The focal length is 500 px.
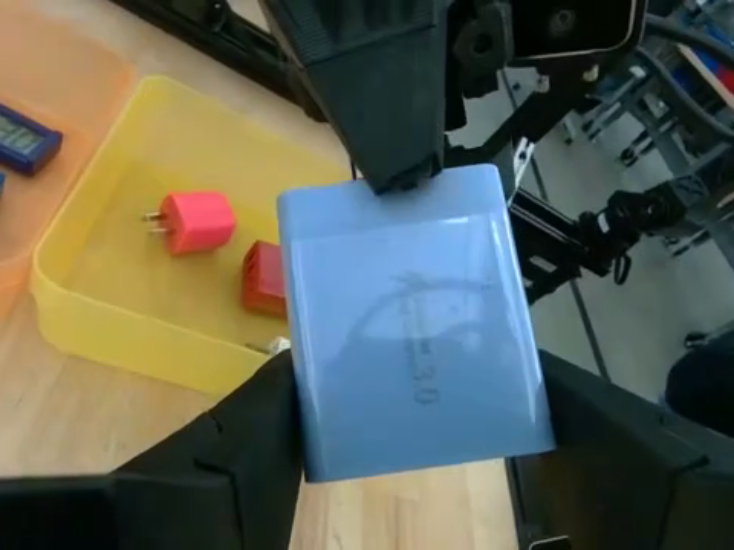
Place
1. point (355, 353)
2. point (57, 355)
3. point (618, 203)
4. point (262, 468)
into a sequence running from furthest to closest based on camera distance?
point (618, 203) > point (57, 355) > point (355, 353) > point (262, 468)

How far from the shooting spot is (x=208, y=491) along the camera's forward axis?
5.5 centimetres

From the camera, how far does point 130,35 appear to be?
1.430ft

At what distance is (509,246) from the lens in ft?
0.315

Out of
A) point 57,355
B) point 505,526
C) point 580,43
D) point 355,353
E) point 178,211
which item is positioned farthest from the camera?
point 505,526

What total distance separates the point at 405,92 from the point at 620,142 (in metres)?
5.042

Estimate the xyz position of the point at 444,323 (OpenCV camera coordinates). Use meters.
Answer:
(0.014, 0.009, 0.093)

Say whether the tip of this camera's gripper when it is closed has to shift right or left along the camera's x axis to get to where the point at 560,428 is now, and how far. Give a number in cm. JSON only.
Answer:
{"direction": "right", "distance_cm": 2.4}

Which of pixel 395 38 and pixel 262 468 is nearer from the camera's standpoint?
pixel 262 468

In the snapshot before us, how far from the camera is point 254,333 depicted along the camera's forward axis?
0.339 m

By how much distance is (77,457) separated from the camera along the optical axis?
0.786 feet

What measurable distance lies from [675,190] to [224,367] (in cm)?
61.8

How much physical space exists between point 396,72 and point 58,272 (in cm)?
24.7

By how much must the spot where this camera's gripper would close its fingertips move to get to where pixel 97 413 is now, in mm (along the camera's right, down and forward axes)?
(-151, 52, 146)

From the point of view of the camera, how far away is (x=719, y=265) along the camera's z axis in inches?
144.11

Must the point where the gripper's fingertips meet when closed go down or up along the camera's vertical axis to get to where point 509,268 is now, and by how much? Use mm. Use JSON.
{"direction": "up", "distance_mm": 21}

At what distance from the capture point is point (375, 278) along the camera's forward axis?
0.312 feet

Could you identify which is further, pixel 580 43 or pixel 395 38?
pixel 580 43

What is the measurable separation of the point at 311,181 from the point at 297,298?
0.305 metres

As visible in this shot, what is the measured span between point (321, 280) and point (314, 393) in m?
0.021

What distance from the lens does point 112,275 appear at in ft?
0.995

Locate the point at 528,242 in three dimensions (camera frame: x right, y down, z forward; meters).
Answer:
(0.221, -0.045, 0.678)

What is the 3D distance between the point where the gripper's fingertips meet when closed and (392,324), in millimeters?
20

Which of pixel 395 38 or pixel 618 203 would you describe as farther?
pixel 618 203

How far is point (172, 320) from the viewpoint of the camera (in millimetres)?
311

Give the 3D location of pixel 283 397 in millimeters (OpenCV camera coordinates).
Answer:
(-14, 21, 83)

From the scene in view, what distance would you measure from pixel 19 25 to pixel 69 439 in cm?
25.5
